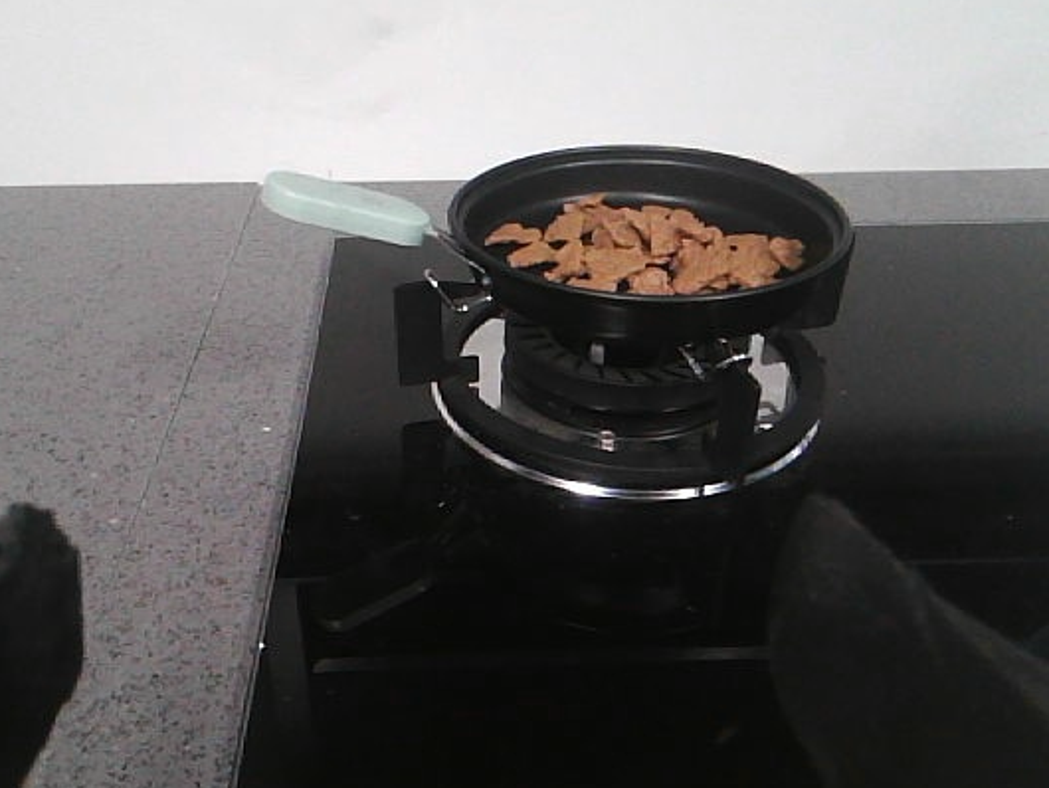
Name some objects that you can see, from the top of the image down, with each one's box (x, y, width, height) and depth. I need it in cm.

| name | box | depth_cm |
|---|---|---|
| black frying pan | [263, 147, 590, 201] | 46.2 |
| brown food piece | [641, 206, 40, 51] | 41.5 |
| brown food piece | [671, 208, 49, 36] | 43.6 |
| brown food piece | [604, 210, 37, 39] | 41.5 |
| brown food piece | [544, 212, 42, 30] | 44.5 |
| brown food piece | [485, 222, 57, 24] | 44.7 |
| brown food piece | [722, 234, 58, 53] | 39.8 |
| brown food piece | [768, 236, 36, 35] | 41.6 |
| brown food piece | [546, 240, 40, 39] | 41.1 |
| brown food piece | [673, 240, 55, 55] | 39.3 |
| brown food piece | [507, 242, 49, 25] | 42.8 |
| brown food piece | [584, 247, 65, 34] | 40.8 |
| brown food piece | [629, 267, 46, 28] | 39.2 |

